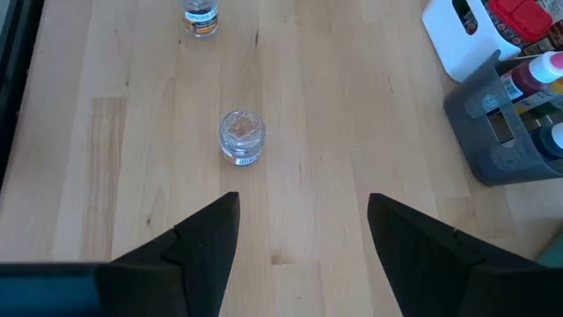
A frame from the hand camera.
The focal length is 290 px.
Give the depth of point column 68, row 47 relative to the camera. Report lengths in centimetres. 30.1 cm
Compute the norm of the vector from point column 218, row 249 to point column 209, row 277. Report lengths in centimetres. 0.8 cm
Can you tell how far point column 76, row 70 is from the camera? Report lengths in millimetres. 294 mm
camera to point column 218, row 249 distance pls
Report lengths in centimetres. 8.0 cm
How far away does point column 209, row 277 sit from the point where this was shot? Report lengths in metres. 0.074 m
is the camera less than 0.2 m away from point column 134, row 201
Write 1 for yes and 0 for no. 0
